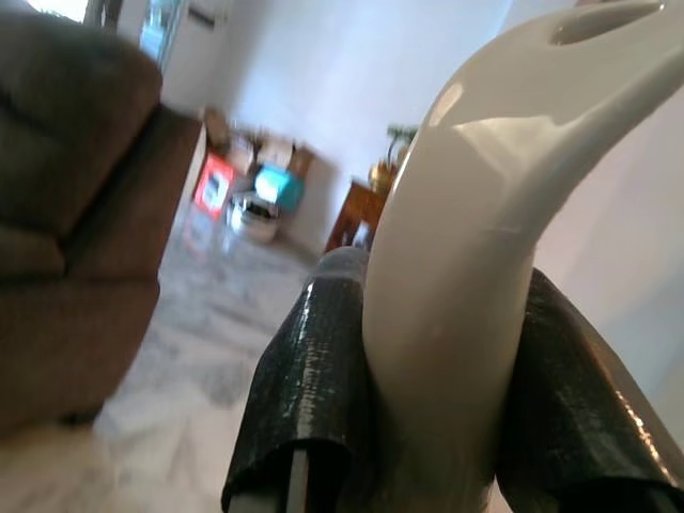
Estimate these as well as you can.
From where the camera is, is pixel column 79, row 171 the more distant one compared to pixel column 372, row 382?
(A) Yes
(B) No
A
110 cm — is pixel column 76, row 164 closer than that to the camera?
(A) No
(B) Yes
B
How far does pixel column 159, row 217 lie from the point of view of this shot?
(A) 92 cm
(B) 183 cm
A
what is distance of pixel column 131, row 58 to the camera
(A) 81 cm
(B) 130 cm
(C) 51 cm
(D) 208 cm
A
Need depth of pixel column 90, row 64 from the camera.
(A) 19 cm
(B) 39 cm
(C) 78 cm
C
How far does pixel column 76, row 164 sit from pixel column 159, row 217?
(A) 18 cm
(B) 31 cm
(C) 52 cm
A
